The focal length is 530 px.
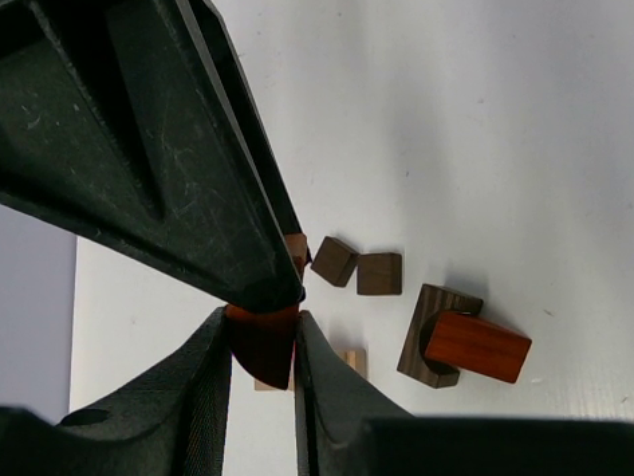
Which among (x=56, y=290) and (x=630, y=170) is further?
(x=56, y=290)

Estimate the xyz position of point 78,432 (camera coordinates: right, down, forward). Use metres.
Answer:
(-0.015, 0.012, 0.032)

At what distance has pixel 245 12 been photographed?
1.762ft

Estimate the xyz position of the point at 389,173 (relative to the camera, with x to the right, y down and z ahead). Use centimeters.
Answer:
(5.4, -4.8, 40.1)

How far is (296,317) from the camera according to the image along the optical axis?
132mm

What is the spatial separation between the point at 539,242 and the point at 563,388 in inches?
3.41

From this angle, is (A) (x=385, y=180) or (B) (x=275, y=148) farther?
(B) (x=275, y=148)

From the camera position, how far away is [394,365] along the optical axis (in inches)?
14.77

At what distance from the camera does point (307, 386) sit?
0.093 meters

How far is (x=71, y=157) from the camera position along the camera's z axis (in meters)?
0.109

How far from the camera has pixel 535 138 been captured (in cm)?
33.8

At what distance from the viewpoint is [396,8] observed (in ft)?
1.377

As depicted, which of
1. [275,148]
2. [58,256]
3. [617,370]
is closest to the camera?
[617,370]

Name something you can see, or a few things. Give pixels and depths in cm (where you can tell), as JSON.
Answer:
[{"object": "light tan block", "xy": [354, 361]}, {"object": "reddish-brown cuboid", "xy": [476, 347], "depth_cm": 31.9}, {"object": "dark arch block", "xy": [430, 331], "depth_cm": 33.4}]

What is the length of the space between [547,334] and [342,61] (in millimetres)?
270

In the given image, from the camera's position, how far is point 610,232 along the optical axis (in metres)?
0.304

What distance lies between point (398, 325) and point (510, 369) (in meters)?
0.083

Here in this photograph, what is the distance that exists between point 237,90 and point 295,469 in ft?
0.467
